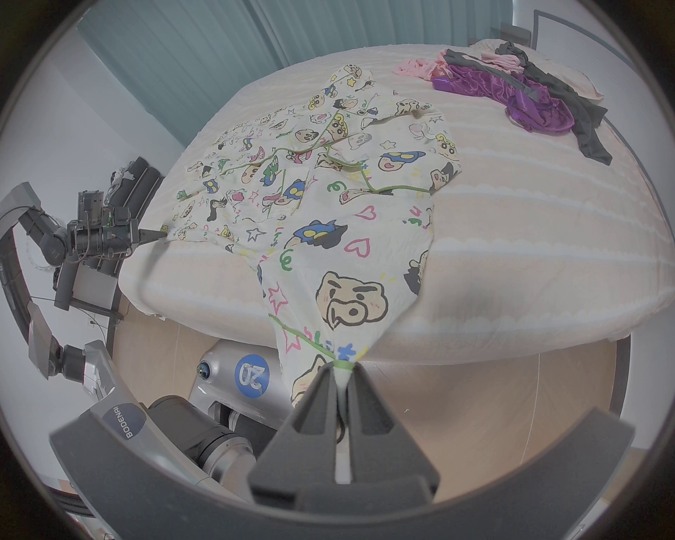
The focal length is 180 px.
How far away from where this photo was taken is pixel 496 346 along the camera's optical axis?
0.131 meters

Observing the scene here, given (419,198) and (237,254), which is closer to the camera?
(419,198)

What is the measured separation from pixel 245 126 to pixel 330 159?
0.423m

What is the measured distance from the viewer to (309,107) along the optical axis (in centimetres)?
34.2

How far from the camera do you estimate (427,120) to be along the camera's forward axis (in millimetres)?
233

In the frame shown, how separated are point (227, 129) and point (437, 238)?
0.738 meters

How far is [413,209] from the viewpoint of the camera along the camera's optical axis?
160 mm

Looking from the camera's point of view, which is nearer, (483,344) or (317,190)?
(483,344)

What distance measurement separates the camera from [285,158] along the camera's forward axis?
26.6 centimetres

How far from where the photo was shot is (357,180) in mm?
201

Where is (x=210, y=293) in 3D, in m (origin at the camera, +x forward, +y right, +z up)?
(0.227, -0.181, -0.033)

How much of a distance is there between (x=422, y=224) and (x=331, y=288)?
0.106 m

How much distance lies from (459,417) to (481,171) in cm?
62.2

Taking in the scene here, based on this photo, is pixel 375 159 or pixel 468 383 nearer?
pixel 375 159

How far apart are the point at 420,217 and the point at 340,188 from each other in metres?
0.091

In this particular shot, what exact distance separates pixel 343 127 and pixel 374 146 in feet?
0.256

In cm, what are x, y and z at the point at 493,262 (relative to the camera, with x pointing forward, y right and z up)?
(14.5, 15.4, 0.8)

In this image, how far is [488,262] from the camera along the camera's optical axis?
146mm

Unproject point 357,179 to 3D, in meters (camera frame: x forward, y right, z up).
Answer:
(0.201, 0.024, 0.107)

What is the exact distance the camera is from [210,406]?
36.0 cm

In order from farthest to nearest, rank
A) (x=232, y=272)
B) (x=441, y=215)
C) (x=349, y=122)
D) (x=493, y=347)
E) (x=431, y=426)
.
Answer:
1. (x=431, y=426)
2. (x=349, y=122)
3. (x=232, y=272)
4. (x=441, y=215)
5. (x=493, y=347)

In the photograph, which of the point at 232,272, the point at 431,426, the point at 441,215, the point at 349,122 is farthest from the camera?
the point at 431,426

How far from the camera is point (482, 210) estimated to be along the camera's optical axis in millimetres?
164
